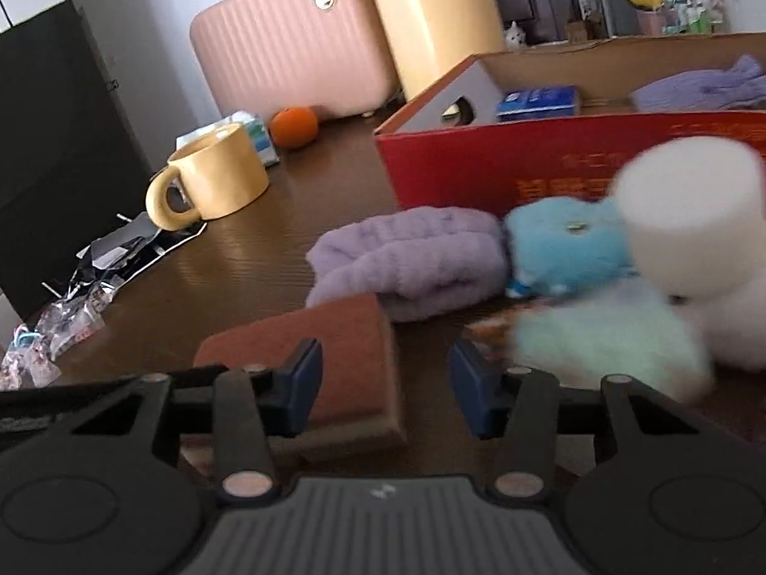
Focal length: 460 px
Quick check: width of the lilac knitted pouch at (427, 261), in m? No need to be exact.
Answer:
0.06 m
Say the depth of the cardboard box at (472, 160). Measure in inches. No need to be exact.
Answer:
11 in
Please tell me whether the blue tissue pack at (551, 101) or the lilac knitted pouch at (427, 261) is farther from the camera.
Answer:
the blue tissue pack
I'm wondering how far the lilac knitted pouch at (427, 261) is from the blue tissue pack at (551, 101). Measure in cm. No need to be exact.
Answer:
26 cm
